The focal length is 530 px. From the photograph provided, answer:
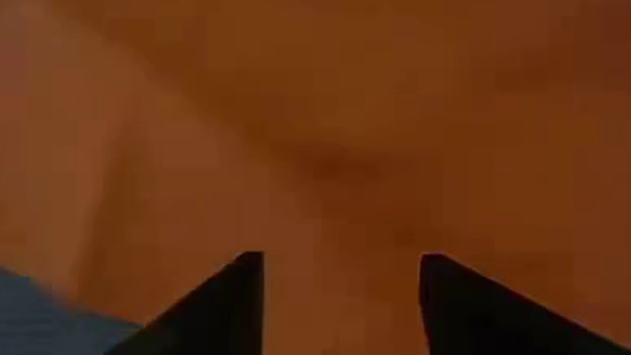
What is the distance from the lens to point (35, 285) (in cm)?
20.3

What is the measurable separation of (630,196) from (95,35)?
8.65 inches

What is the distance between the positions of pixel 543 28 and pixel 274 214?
128mm

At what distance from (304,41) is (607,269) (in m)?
0.14

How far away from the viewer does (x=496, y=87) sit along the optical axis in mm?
208

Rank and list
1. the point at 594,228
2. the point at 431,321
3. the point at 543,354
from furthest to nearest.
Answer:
1. the point at 594,228
2. the point at 431,321
3. the point at 543,354

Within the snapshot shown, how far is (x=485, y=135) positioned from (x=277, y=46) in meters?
0.09

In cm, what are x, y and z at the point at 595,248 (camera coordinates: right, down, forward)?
(10.1, 2.6, 19.5)

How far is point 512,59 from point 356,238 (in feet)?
0.31

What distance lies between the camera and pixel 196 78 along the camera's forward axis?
0.21 metres

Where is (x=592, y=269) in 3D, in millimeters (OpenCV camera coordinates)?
(100, 33, 193)

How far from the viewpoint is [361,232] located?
0.651ft

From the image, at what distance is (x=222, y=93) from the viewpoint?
21.1cm

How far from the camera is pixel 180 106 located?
0.21m

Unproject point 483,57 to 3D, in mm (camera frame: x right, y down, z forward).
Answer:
(66, -47, 211)

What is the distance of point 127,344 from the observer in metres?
0.07

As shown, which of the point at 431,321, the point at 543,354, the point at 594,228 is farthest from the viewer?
the point at 594,228

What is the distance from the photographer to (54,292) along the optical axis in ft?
0.66

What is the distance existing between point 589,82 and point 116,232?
192mm

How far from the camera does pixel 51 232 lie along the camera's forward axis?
20.5 centimetres

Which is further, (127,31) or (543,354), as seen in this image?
(127,31)

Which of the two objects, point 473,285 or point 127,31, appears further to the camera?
point 127,31
